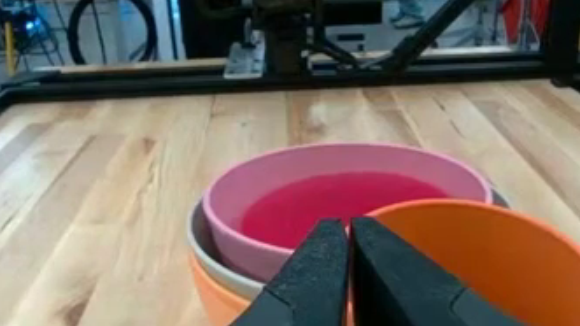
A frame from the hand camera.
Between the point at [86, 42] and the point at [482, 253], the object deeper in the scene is the point at [86, 42].
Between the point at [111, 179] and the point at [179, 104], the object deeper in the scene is the point at [179, 104].
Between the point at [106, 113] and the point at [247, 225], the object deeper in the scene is the point at [106, 113].
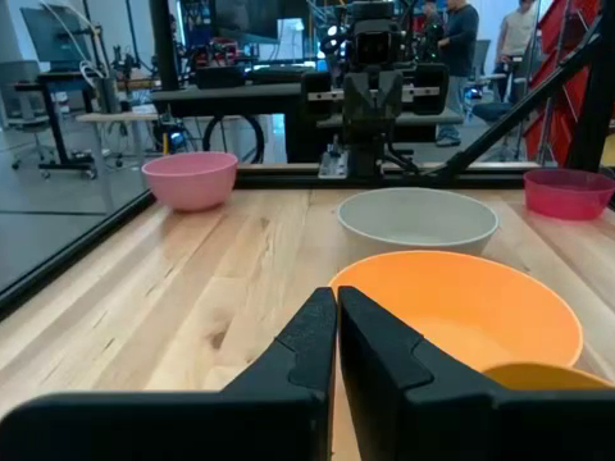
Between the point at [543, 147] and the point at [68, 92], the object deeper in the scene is the point at [68, 92].
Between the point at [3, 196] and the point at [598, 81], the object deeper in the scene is the point at [3, 196].
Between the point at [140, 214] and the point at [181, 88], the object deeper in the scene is the point at [181, 88].
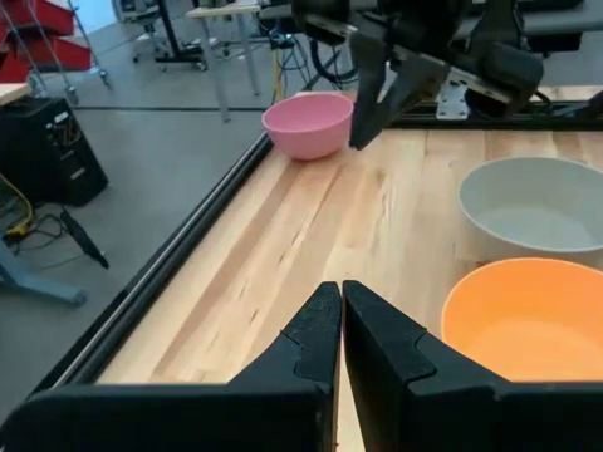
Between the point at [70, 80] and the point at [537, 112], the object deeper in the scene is the point at [70, 80].
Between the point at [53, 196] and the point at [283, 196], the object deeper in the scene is the point at [53, 196].
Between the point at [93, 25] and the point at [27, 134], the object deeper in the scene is the point at [93, 25].
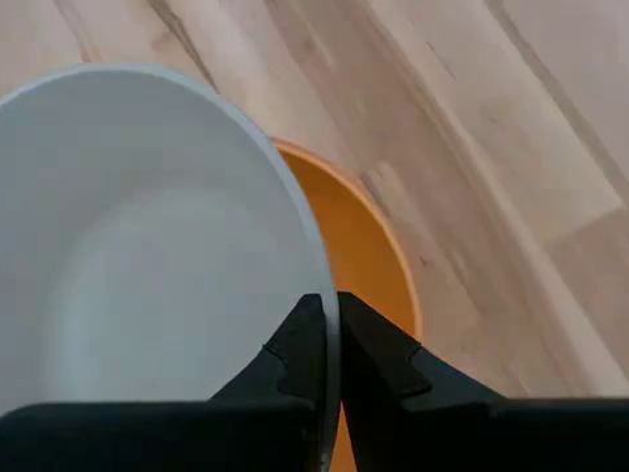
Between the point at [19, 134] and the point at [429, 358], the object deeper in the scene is the point at [19, 134].
